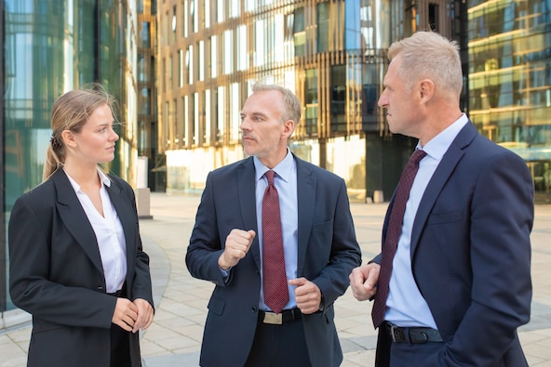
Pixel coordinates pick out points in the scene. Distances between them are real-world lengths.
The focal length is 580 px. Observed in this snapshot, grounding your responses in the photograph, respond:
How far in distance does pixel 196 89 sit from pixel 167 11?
1030 centimetres

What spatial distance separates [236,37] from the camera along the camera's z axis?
4018 cm

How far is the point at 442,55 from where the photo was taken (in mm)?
1947

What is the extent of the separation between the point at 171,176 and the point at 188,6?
47.4 ft

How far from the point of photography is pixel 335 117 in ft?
108

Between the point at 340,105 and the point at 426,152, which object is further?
the point at 340,105

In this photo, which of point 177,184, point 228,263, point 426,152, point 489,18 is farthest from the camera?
point 177,184

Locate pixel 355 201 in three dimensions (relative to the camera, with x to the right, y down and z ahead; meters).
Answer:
(4.70, 1.04, 34.14)

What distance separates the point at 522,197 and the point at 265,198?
1.24 meters

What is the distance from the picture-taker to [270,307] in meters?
2.60

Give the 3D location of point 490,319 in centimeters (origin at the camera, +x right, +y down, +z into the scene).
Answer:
(63, 39, 168)

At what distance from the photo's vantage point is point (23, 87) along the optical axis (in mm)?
6665

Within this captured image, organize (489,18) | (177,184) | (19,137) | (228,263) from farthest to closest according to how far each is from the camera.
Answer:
(177,184)
(489,18)
(19,137)
(228,263)

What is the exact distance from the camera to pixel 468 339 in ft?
5.57

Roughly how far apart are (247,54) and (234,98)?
3342 mm

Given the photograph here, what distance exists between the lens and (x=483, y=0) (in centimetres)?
3131

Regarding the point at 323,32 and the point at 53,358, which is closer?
the point at 53,358

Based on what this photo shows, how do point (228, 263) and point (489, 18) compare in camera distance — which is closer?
point (228, 263)

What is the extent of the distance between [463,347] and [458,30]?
115 feet

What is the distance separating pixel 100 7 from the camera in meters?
9.21

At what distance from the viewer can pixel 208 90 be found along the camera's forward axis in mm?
43237

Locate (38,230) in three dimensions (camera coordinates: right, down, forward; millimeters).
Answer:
(-926, 186, 2248)

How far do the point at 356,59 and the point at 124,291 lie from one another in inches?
1233
